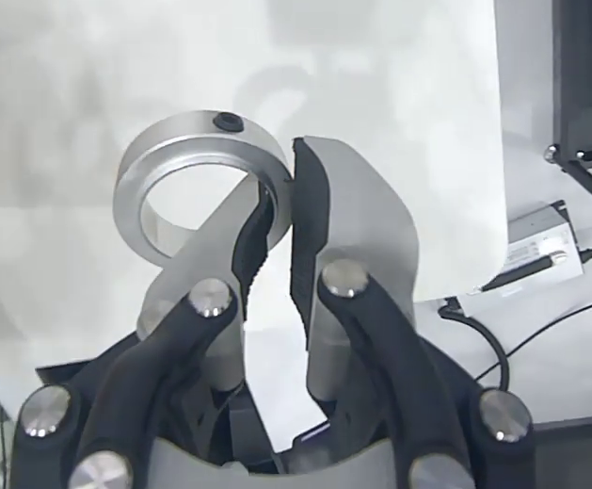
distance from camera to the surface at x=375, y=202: 10.0 cm
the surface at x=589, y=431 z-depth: 123.2 cm
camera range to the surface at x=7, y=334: 31.8 cm
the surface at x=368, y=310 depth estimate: 8.1 cm
